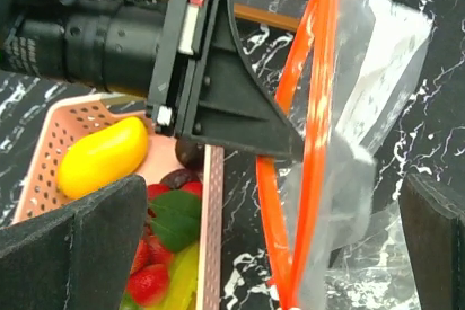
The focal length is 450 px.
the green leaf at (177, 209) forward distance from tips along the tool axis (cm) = 13
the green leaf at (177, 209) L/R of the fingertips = left
